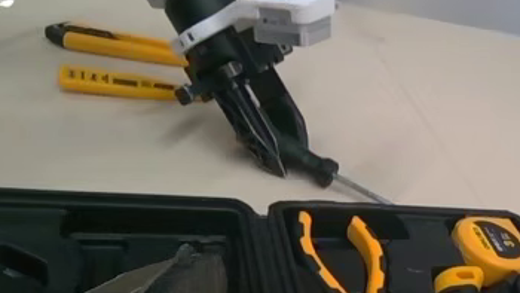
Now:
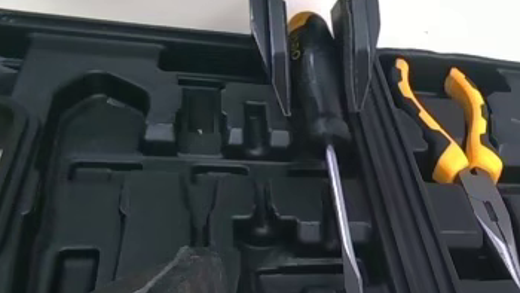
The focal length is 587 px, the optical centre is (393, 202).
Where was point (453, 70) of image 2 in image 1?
[355, 219]
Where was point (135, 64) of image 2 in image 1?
[36, 233]
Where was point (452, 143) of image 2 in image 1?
out of view
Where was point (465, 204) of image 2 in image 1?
out of view
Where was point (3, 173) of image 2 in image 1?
out of view
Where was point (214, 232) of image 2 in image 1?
out of view
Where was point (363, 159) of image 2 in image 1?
out of view
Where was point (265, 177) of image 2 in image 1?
out of view
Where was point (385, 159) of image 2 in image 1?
out of view
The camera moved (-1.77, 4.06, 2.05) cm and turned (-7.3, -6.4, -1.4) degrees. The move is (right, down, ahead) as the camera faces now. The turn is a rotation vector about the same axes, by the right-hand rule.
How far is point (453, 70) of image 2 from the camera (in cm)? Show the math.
Match in image 1: (355, 219)
Lens distortion: small
Without the rotation = (355, 219) rotated by (7.3, 6.4, 1.4) degrees = (421, 144)
Disparity in y = 144 - 70 = 74 px
Pixels from centre = 144 - 202 = -58 px
Depth = (focal length * move down - pixels from centre * move ahead) / disparity = (587 * 4.06 - (-58) * 2.05) / 74 = (2383.22 - (-118.9)) / 74 = 2502.12 / 74 = 33.8 cm
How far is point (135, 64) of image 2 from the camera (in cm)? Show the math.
Match in image 1: (36, 233)
Lens distortion: small
Without the rotation = (36, 233) rotated by (7.3, 6.4, 1.4) degrees = (120, 151)
Disparity in y = 151 - 64 = 87 px
Pixels from centre = 151 - 202 = -51 px
Depth = (focal length * move down - pixels from centre * move ahead) / disparity = (587 * 4.06 - (-51) * 2.05) / 87 = (2383.22 - (-104.55)) / 87 = 2487.77 / 87 = 28.6 cm
